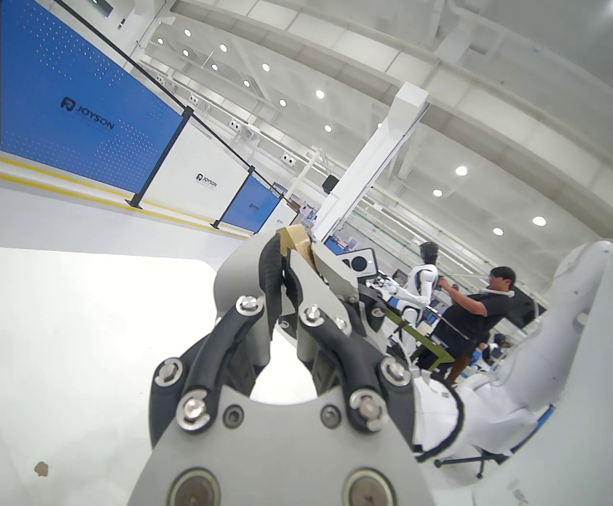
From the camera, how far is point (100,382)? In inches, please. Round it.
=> Roughly 11 in from the viewpoint.
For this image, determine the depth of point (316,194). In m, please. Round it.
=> I'd estimate 6.83 m.
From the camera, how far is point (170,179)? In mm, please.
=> Maybe 2554 mm.
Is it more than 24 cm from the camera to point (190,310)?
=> yep
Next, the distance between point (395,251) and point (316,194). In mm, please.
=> Looks like 2878 mm.
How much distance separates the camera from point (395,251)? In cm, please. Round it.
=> About 666 cm.
